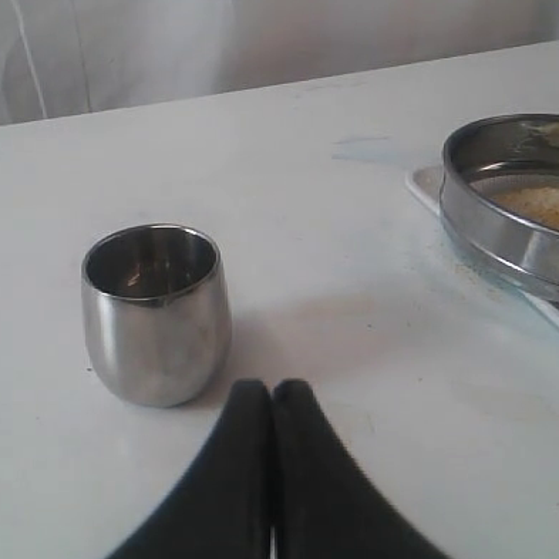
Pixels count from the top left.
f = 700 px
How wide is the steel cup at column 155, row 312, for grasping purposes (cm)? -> The steel cup at column 155, row 312 is roughly 7.1 cm across.
